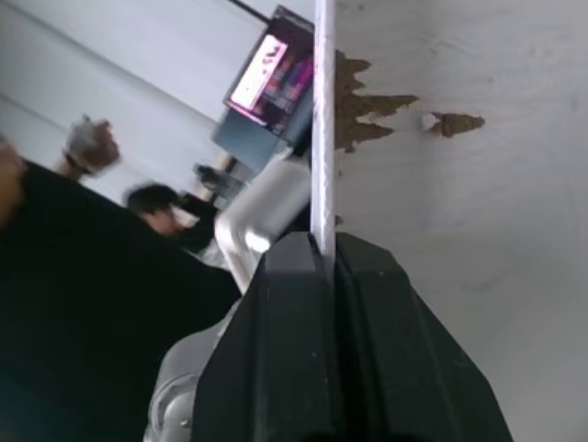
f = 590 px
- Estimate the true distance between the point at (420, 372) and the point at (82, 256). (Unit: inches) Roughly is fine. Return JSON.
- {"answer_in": 34}
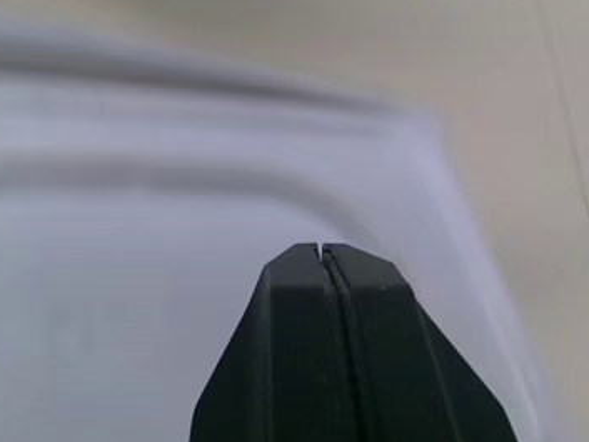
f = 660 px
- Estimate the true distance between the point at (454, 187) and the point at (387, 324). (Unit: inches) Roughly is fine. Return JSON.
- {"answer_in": 5}
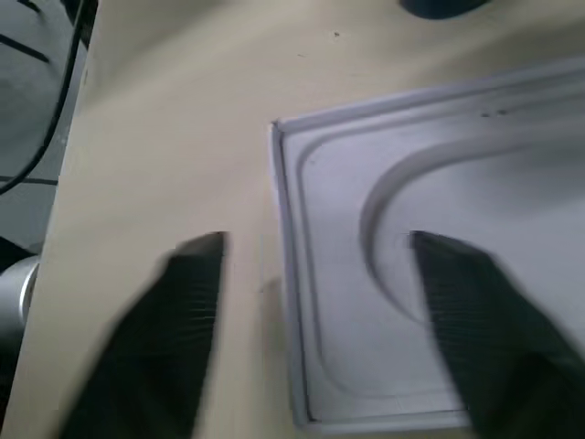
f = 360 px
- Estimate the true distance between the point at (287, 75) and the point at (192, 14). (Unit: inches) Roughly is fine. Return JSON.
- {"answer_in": 3}
